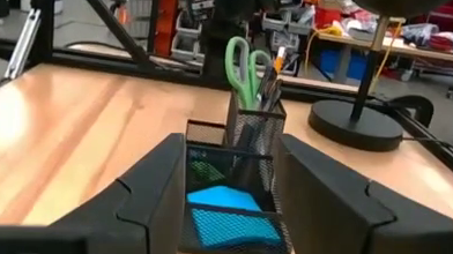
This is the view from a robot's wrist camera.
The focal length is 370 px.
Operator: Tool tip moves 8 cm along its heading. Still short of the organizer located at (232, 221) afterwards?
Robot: yep
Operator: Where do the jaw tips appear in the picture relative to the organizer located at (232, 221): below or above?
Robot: The jaw tips appear above the organizer located at (232, 221) in the picture.
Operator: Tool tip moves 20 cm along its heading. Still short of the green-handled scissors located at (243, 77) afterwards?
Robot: yep
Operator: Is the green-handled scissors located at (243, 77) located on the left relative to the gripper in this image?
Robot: nope
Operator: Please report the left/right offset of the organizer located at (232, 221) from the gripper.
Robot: From here, 2.7 cm right.
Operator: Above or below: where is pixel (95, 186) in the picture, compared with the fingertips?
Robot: Pixel (95, 186) appears below the fingertips in the picture.
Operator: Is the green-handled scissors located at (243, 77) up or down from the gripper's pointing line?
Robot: Move the gripper down.
